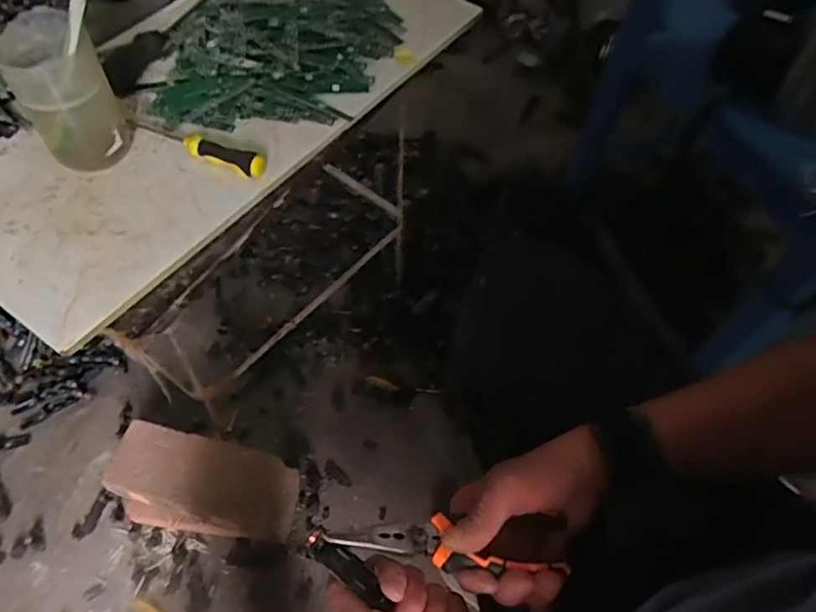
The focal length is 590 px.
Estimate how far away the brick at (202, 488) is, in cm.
83.3
